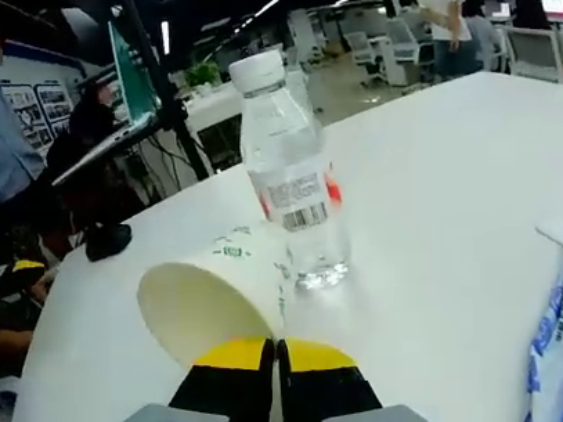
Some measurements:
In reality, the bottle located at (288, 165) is 5 centimeters wide.
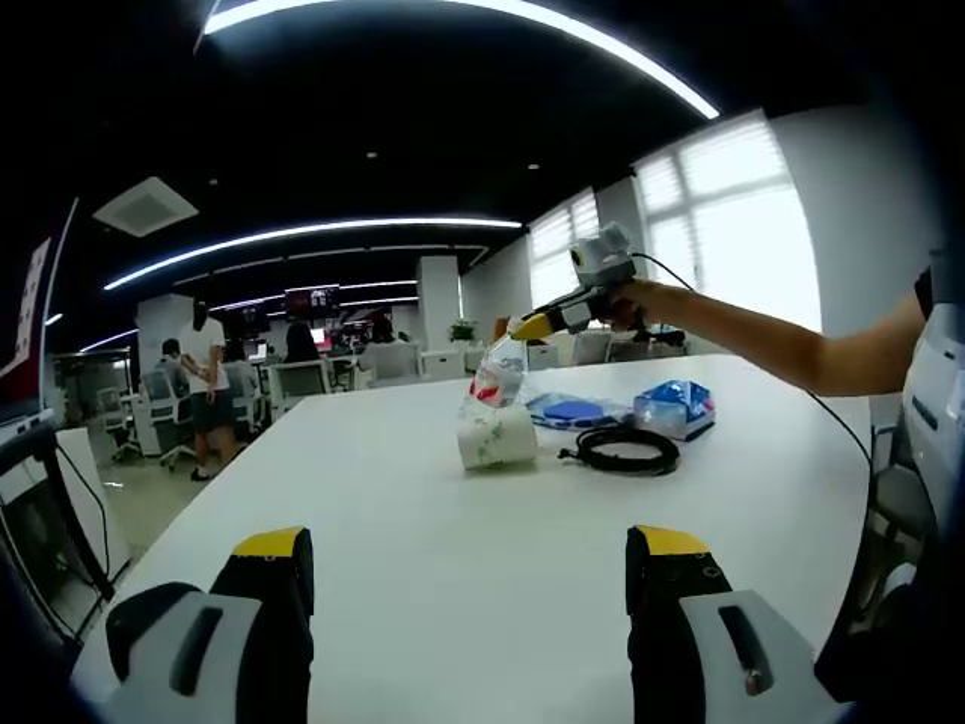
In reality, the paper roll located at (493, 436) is 8 centimeters wide.
